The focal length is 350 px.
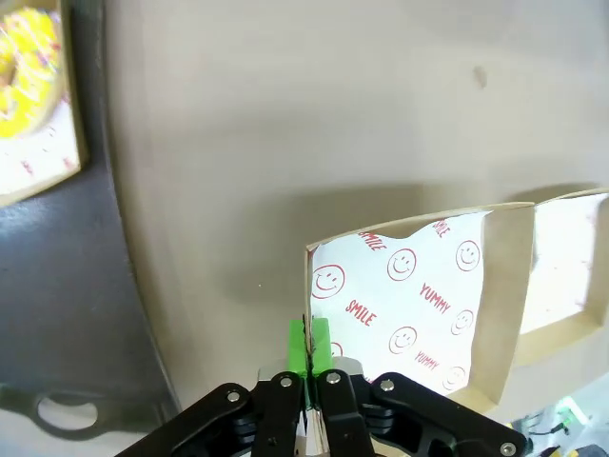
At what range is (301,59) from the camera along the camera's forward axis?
0.655ft

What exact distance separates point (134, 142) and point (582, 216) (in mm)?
375

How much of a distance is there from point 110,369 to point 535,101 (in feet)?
1.356

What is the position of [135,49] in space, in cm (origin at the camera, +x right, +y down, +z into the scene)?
(-11.3, -12.3, 18.9)

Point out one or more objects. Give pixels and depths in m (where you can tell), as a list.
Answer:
- yellow-iced donut (25,57)
- empty box (410,295): 0.171 m

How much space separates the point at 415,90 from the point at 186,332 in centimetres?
23.9

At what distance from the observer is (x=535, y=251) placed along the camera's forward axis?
0.245 m

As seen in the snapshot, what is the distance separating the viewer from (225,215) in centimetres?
22.3

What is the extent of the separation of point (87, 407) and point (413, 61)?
40.3cm

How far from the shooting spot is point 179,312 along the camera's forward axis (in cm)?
24.0

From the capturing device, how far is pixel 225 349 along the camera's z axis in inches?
9.84

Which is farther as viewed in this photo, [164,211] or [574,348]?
[574,348]

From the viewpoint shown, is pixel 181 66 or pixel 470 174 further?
pixel 470 174

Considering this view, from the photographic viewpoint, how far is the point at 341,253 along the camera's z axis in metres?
0.153

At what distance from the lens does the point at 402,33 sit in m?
0.198

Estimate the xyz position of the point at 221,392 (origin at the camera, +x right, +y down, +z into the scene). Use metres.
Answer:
(-0.024, 0.047, 0.092)

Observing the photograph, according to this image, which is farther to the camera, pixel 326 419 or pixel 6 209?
pixel 6 209

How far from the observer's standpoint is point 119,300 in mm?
231
